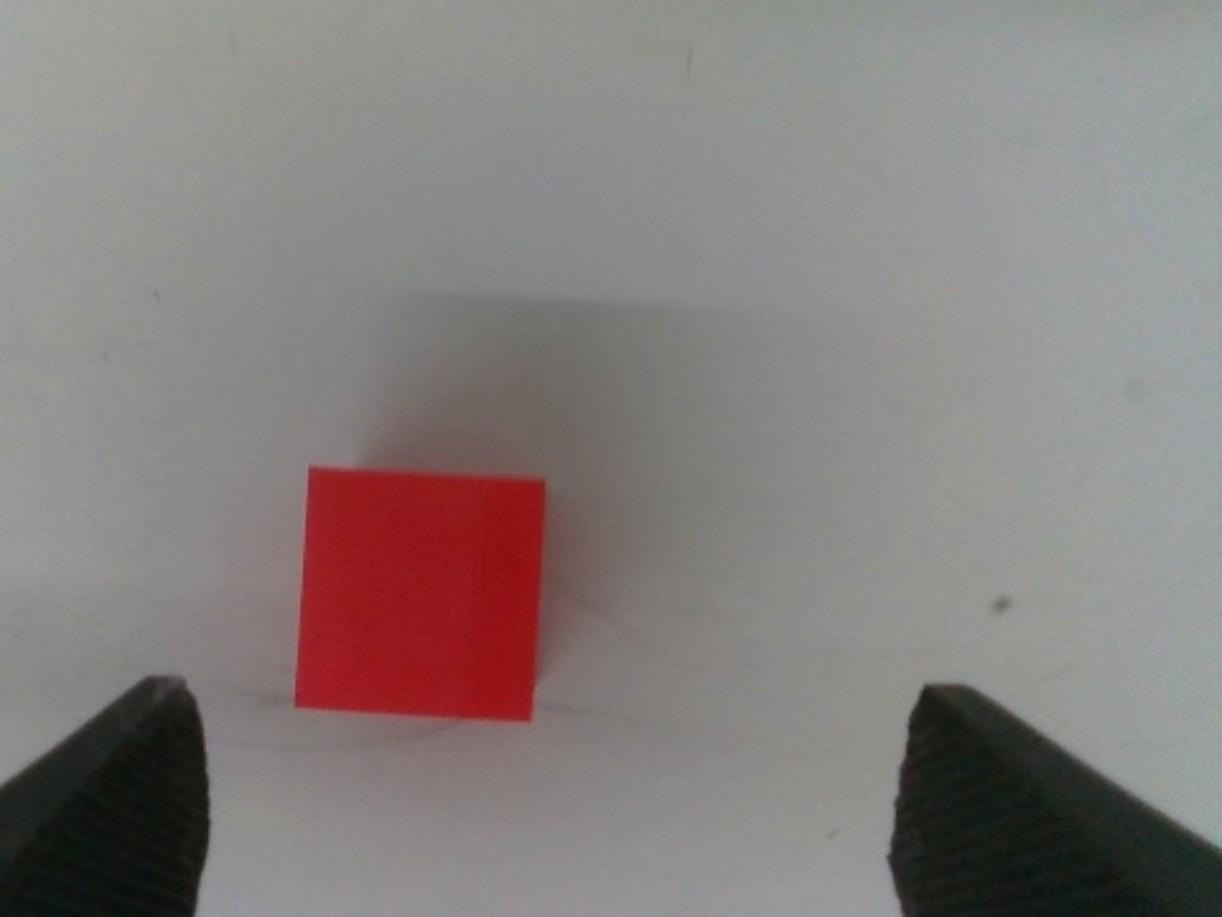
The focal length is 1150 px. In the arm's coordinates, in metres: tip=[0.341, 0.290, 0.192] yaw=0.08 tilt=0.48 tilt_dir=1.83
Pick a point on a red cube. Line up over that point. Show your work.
Red cube: pixel (421, 538)
Where the gripper would land: (575, 663)
Gap right in the picture ≈ -0.025 m
Gap up in the picture ≈ 0.027 m
Picture right, in the arm's axes = (cos(yaw), sin(yaw)) = (cos(0.08), sin(0.08)) = (0.997, 0.080)
Picture up, in the arm's axes = (-sin(yaw), cos(yaw)) = (-0.080, 0.997)
Move = gap right × picture right + gap up × picture up = -0.025 × (0.997, 0.080) + 0.027 × (-0.080, 0.997) = (-0.027, 0.025) m
New position = tip + move = (0.341, 0.290) + (-0.027, 0.025) = (0.314, 0.315) m
Length of the move = √((-0.027)² + 0.025²) = 0.037 m
Lined up before the move (within 0.02 m)? 0.037 ≥ 0.02, so no
